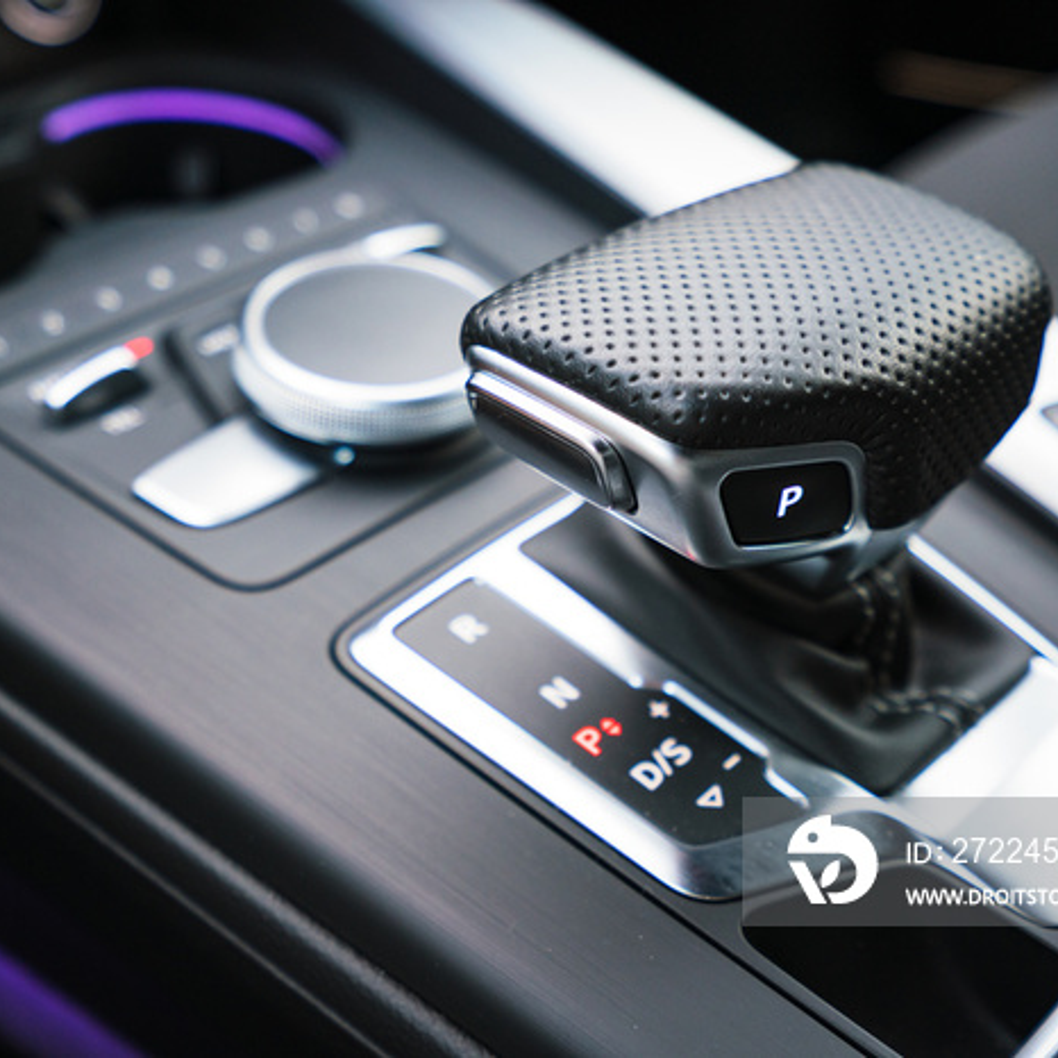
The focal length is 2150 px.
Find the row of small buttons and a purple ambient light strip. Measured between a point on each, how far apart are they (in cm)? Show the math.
Row of small buttons: pixel (144, 287), depth ≈ 44.8 cm
Purple ambient light strip: pixel (189, 112), depth ≈ 53.5 cm
Difference across the image ≈ 5.3 cm
Depth difference = 53.5 - 44.8 = 8.7 cm
Total distance = √(difference across the image² + depth difference²) = √(5.3² + 8.7²) = 10.2 cm
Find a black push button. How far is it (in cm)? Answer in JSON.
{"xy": [788, 502], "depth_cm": 33.7}
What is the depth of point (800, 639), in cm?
37.6
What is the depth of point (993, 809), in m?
0.361
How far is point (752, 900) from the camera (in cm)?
34.7
